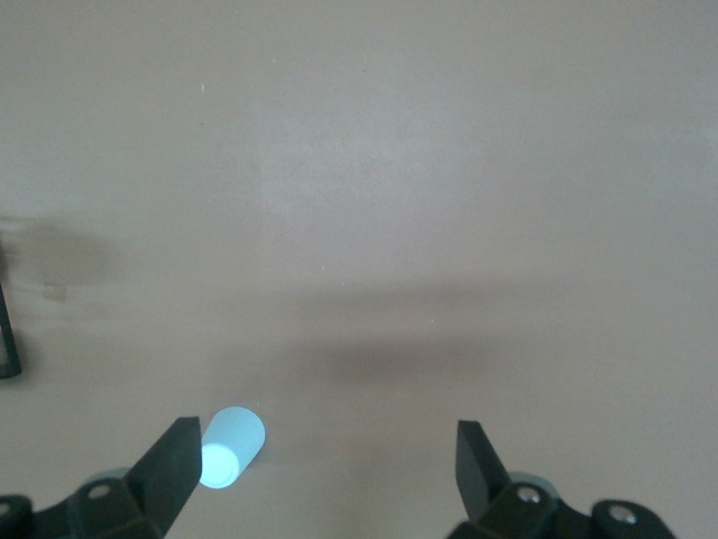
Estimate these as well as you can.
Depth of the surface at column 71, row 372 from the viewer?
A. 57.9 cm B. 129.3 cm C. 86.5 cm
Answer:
A
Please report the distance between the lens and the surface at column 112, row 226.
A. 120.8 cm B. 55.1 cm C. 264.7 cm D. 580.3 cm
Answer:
B
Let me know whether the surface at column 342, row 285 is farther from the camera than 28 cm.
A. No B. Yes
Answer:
B
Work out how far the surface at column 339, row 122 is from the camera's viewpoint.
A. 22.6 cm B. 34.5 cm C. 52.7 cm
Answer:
C
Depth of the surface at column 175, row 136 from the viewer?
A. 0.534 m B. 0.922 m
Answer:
A
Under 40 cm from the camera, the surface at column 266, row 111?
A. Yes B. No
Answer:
B
